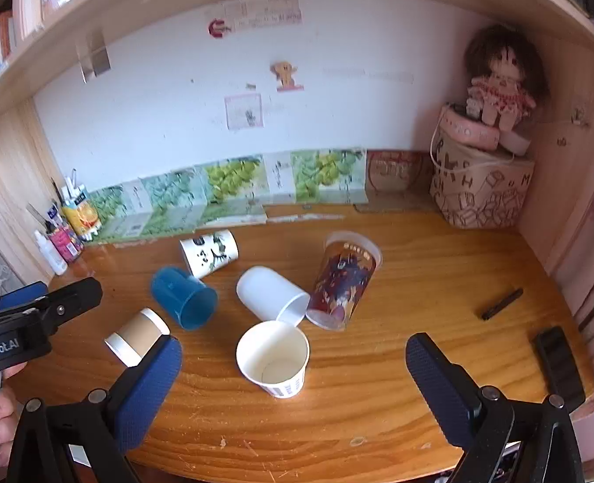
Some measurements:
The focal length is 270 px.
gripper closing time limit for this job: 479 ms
Question: How far is the spot at x=69, y=302 away from the point at x=273, y=363? Roughly is fine.
Answer: 242 mm

Question: Depth of the point at x=273, y=363 from the viewer? Roughly is fine.
Answer: 295 mm

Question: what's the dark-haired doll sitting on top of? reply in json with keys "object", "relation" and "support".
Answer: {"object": "dark-haired doll", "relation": "on top of", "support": "stacked boxes"}

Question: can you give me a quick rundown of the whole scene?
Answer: a wooden desk has a handful of cups scattered around its middle and left side, some tipped over. there's a white wall behind it with a strip of leafy green pictures along the bottom, a doll in the back right corner and some bottles and pens at the back left. dark gripper jaws reach in from the bottom of the view.

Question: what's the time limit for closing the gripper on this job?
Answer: the gripper closing time limit is 479 ms.

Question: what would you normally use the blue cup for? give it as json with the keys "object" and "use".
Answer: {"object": "blue cup", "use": "holding drinks"}

Question: I'd like to know which is nearer the camera: the spot at x=69, y=302 or the spot at x=485, y=236.
Answer: the spot at x=69, y=302

